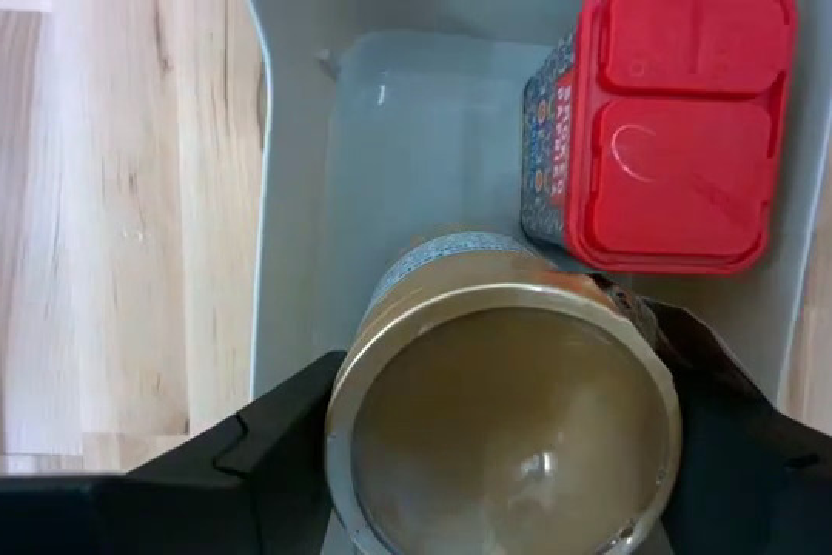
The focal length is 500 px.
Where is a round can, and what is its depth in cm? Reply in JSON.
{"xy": [446, 403], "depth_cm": 7.9}
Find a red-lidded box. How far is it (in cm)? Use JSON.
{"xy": [655, 94], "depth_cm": 10.5}
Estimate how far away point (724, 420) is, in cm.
7.2
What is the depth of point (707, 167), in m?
0.107
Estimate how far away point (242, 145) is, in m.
0.190
